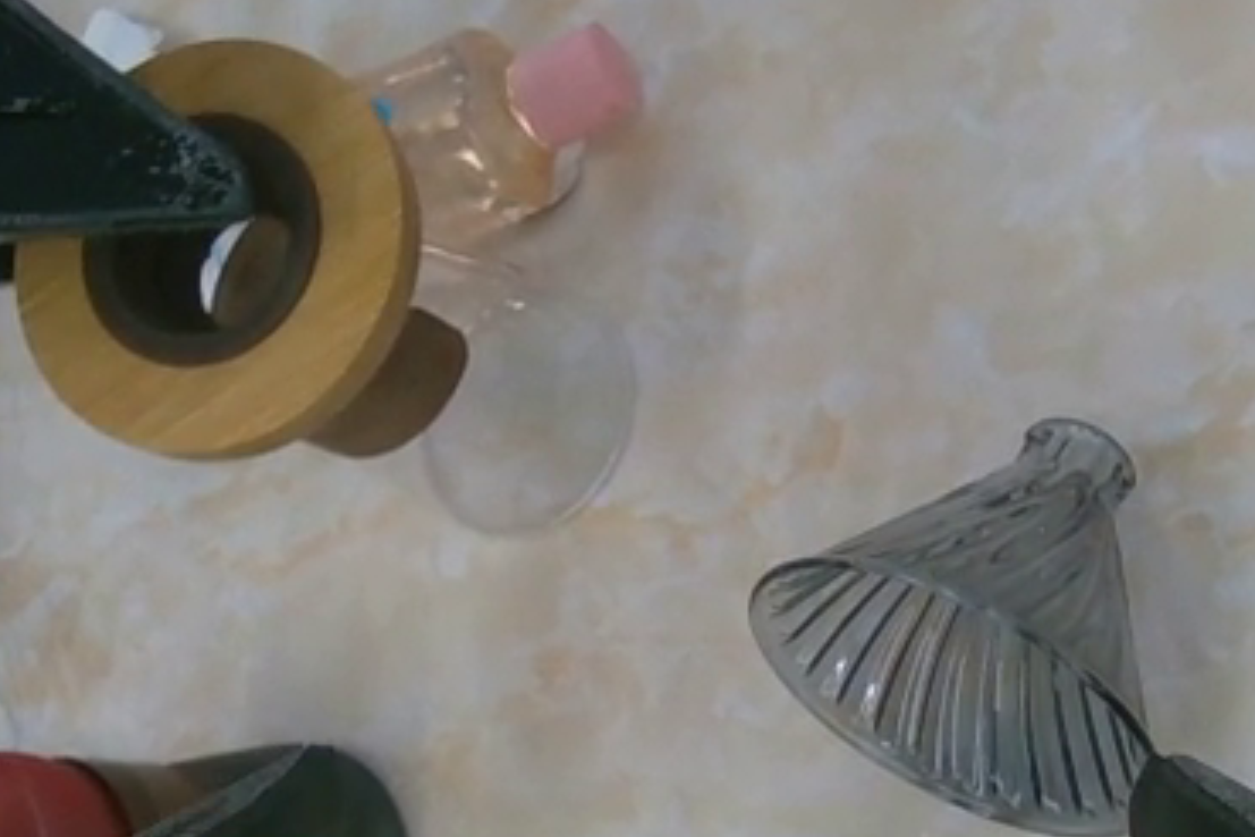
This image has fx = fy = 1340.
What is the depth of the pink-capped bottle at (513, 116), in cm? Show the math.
True size ≈ 5.8 cm
Endpoints: (475, 33), (553, 203)
Size in the image = √((553 − 475)² + (203 − 33)²) = 187 px
Distance from the camera = focal length × true size / size in the image = 1340 × 5.8 / 187 = 41.6 cm
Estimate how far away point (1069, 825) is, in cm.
34.7
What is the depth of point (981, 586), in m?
0.288
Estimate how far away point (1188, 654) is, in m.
0.352
